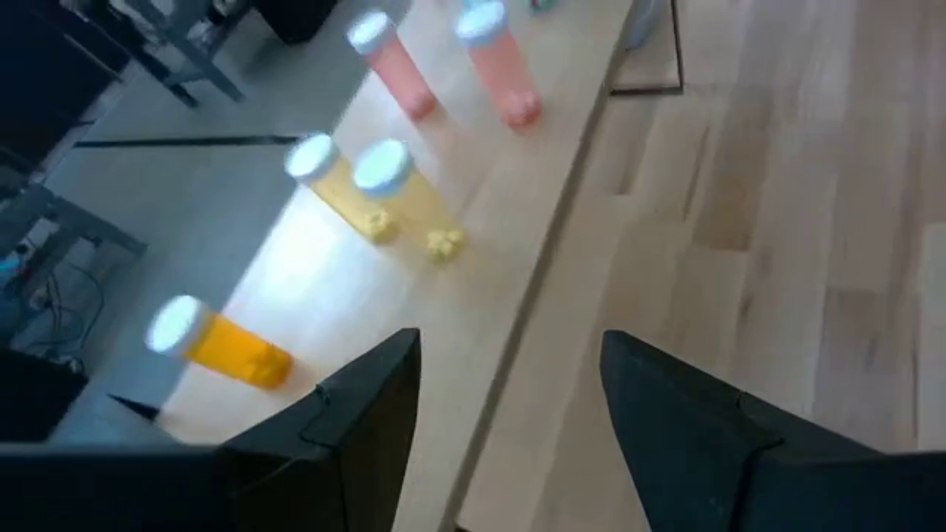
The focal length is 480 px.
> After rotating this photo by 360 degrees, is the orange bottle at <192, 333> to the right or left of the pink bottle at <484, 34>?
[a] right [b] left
b
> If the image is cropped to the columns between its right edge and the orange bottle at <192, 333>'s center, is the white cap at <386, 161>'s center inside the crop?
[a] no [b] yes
b
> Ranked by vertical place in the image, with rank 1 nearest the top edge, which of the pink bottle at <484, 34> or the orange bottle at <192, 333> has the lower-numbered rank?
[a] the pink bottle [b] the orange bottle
a
